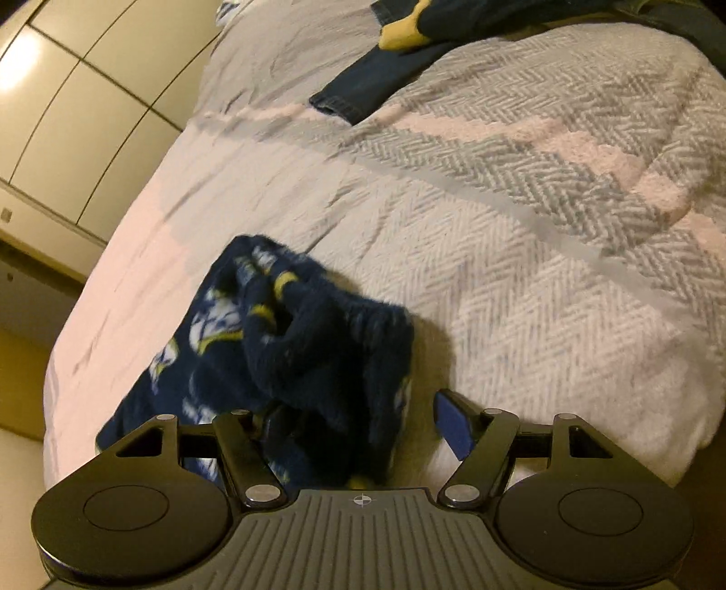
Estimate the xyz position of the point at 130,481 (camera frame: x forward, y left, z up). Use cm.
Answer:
(5.2, 4.7, -3.4)

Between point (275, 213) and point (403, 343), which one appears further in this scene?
point (275, 213)

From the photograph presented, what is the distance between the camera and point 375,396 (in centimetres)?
15.4

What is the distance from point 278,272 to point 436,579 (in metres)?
0.182

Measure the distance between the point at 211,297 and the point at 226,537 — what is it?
19.7cm

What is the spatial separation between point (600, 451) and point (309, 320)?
12.7 centimetres

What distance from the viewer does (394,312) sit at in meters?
0.164

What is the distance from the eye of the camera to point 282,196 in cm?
33.3

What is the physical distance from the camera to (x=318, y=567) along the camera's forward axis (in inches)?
1.59

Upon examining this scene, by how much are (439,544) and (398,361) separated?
116mm

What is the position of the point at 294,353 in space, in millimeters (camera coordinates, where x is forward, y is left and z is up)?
(147, 28, -16)

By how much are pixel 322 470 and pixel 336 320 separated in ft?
0.229

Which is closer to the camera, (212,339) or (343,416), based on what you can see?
(343,416)

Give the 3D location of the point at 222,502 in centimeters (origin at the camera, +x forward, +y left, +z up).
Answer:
(5.3, 2.5, -3.5)

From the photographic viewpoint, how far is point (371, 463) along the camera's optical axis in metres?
0.150

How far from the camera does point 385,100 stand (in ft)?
0.936

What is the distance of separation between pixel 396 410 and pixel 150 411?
0.766 feet

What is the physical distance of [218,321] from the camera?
8.10 inches

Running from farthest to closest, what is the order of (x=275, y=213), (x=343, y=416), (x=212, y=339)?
(x=275, y=213) > (x=212, y=339) > (x=343, y=416)

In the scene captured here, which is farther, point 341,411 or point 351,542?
point 341,411

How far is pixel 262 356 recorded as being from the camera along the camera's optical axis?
5.89 inches

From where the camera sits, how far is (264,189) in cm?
35.8

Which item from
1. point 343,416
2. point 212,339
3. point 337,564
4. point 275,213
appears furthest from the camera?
point 275,213
